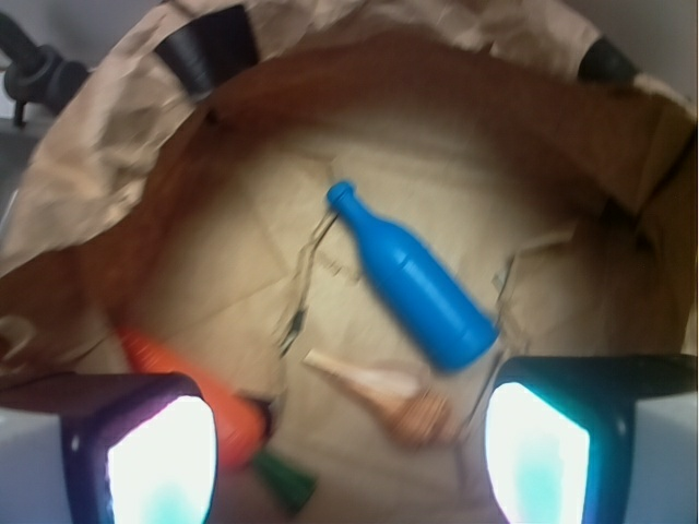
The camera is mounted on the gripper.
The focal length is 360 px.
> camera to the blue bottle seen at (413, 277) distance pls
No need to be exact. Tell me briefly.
I'd estimate 197 millimetres.
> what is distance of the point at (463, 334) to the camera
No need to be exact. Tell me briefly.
187 millimetres, roughly.
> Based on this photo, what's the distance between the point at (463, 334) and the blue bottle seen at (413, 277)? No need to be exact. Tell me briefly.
They're about 40 millimetres apart.
